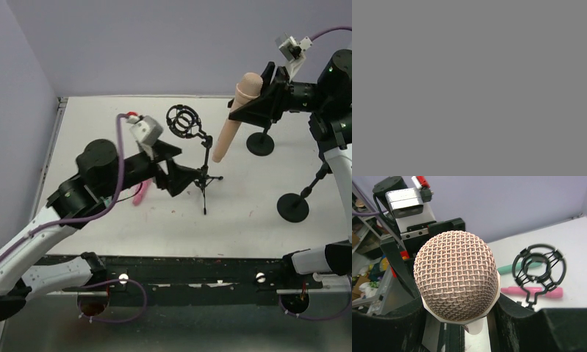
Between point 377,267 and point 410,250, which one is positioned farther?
point 377,267

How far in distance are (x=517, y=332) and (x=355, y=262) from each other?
3030 millimetres

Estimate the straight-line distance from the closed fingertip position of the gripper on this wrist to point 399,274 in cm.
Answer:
12.4

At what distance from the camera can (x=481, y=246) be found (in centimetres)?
8.1

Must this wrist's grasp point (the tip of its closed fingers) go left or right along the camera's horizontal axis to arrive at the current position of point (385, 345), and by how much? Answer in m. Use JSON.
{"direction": "left", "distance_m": 0.024}

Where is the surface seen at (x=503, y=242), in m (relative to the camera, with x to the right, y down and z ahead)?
(0.196, -0.131, 0.847)

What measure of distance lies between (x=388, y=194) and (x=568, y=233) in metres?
0.82

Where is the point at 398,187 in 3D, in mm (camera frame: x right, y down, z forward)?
(-121, -129, 237)

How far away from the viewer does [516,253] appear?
0.77 metres

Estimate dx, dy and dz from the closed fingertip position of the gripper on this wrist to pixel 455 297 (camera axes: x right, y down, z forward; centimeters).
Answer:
(-0.1, -0.3, -7.8)

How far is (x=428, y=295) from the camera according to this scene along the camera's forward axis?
7.4 cm

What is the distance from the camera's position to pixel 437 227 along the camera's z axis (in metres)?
0.23

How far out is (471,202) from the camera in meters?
0.75

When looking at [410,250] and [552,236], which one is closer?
[410,250]

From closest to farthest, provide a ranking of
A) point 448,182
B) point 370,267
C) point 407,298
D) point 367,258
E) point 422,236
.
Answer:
point 422,236 → point 448,182 → point 407,298 → point 370,267 → point 367,258

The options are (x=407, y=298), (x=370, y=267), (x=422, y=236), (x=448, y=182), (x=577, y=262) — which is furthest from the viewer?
(x=370, y=267)

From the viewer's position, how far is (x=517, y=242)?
2.665 feet

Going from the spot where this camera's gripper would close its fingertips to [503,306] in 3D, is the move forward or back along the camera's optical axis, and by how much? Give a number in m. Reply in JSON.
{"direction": "back", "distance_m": 0.067}

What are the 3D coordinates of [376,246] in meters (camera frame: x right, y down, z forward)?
(-1.617, -0.308, 2.462)

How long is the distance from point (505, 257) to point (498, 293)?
0.70 metres

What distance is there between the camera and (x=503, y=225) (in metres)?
0.85

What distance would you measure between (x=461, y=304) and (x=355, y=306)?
3.724 ft

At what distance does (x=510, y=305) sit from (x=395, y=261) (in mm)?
191

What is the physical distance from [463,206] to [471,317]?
0.76 metres

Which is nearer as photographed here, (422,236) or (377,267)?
(422,236)

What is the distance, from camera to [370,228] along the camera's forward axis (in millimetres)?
2301

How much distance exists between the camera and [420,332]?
0.07 metres
